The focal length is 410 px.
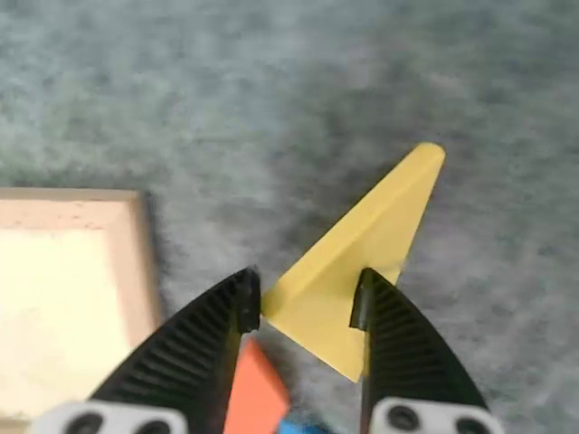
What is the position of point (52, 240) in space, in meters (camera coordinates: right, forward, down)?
(-0.081, 0.134, 0.008)

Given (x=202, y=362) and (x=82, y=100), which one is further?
(x=82, y=100)

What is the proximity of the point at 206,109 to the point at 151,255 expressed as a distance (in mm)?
52

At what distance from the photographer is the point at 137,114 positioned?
116 millimetres

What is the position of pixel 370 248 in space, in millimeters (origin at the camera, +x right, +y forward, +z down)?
(21, 119, 9)

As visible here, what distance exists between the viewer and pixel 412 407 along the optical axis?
75 mm

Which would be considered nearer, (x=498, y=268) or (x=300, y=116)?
(x=300, y=116)

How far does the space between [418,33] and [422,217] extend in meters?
0.054

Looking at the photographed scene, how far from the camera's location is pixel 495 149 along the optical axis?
119 mm

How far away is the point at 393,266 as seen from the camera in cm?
13.2

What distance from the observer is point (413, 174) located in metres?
0.116

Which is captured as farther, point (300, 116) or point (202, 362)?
point (300, 116)

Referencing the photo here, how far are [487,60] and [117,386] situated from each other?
117 millimetres

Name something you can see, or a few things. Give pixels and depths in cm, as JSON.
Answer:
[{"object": "tilted yellow triangle", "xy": [362, 244], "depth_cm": 11.6}]

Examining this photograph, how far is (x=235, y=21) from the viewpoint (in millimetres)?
105

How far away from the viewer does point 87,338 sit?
15.2 cm

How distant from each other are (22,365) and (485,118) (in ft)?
0.618

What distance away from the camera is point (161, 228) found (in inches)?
5.22
